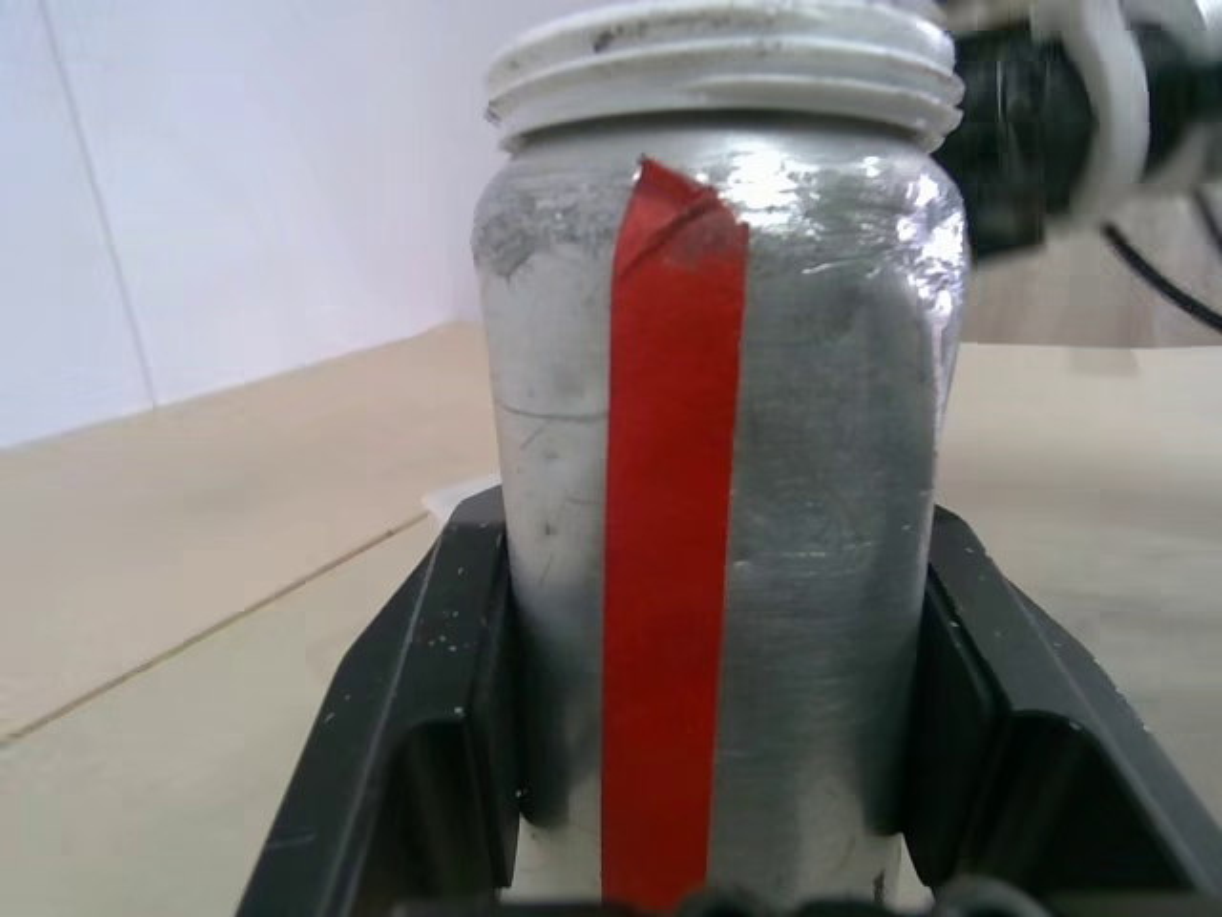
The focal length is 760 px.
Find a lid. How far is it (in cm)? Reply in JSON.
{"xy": [854, 58], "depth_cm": 5.6}
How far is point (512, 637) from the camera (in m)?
0.070
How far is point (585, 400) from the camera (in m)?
0.060
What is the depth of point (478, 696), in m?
0.060
